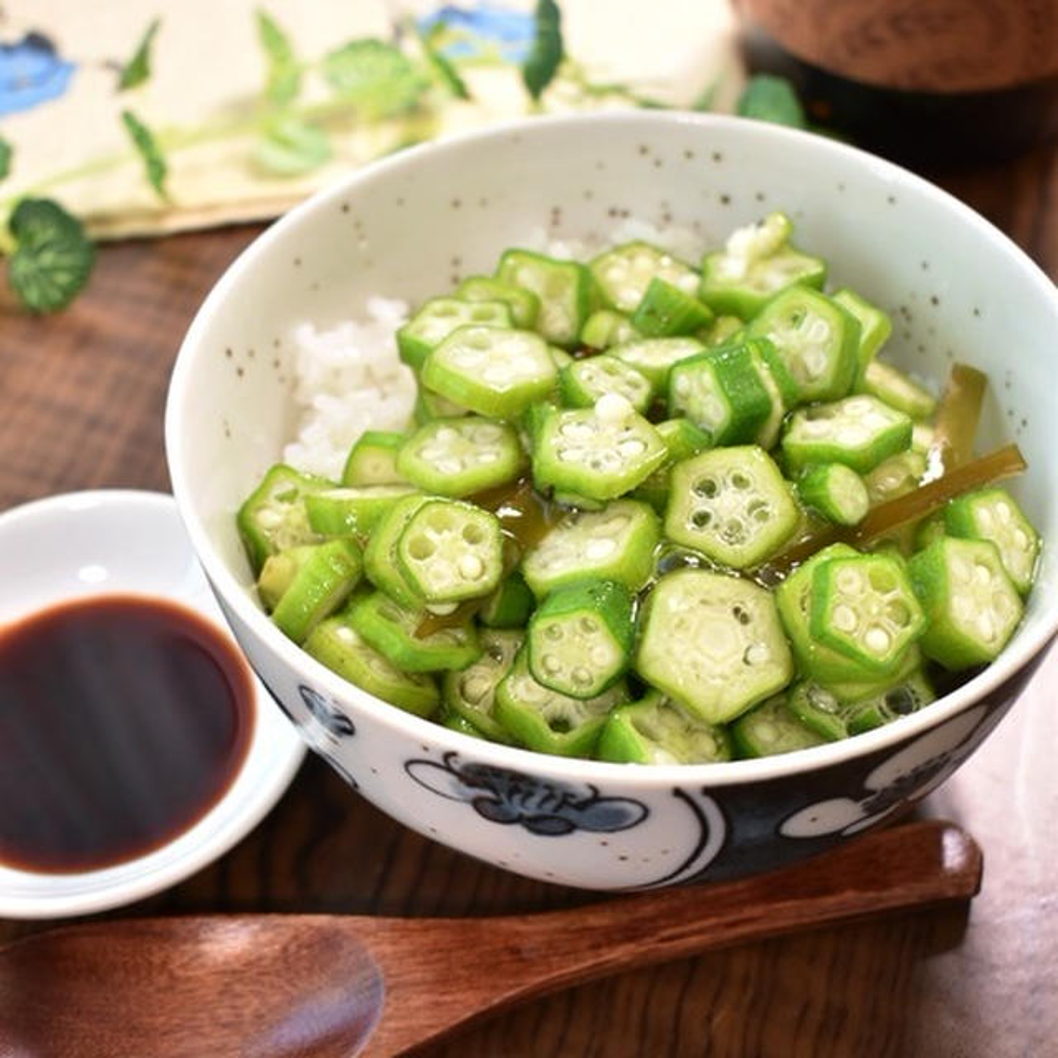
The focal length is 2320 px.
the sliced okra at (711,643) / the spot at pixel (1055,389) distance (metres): 0.06
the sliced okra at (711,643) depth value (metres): 0.29
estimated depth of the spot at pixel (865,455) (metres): 0.31
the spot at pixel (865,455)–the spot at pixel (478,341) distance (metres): 0.06
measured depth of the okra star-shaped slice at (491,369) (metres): 0.33
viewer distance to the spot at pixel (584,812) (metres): 0.28
